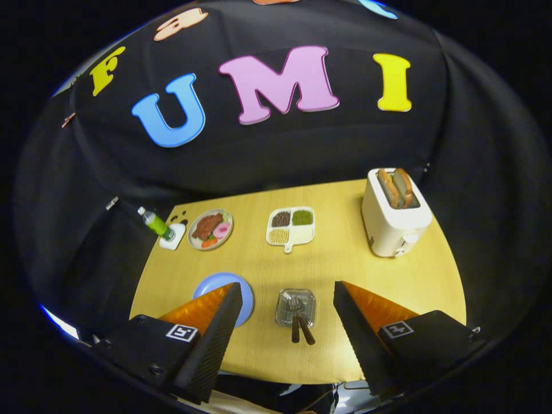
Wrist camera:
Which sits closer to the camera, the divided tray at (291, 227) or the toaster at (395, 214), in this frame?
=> The toaster.
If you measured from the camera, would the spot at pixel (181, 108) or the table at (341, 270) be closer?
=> The table at (341, 270).
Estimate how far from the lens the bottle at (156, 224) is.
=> 25.7 in.
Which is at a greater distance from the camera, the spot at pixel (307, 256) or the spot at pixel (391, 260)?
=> The spot at pixel (307, 256).
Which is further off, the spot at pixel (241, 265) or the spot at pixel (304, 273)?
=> The spot at pixel (241, 265).
